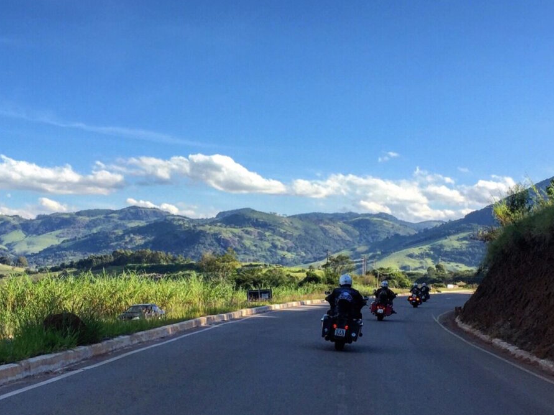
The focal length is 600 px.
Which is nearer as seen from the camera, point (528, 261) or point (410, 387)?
point (410, 387)

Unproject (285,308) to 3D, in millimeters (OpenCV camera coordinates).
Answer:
(490, 6217, 36613)

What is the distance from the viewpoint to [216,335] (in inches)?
655

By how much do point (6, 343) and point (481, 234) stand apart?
3659 centimetres

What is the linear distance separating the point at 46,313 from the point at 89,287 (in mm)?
6856

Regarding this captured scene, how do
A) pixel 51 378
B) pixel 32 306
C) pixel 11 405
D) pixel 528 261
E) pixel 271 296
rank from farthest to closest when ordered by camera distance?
pixel 271 296
pixel 528 261
pixel 32 306
pixel 51 378
pixel 11 405

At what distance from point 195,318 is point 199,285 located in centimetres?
816

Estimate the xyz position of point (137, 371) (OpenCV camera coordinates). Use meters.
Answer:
(-2.31, 2.71, 9.85)

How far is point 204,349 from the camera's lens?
1320 cm

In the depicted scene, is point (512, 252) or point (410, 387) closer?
point (410, 387)

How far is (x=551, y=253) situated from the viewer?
16840mm

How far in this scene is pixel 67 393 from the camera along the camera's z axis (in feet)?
25.9

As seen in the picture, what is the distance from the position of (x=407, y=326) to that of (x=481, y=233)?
19991mm

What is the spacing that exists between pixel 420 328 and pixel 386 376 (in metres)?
12.9

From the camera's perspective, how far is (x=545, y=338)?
13.3 m

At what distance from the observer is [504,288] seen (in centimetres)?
2076

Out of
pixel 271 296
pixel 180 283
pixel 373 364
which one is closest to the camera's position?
pixel 373 364

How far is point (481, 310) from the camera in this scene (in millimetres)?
22730

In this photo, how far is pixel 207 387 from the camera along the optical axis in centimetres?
849

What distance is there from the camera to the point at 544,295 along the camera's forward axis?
15.2 metres

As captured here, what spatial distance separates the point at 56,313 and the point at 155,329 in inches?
149

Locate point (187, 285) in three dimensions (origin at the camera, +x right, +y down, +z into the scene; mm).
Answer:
(-4180, 3656, 27752)

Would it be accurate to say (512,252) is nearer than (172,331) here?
No
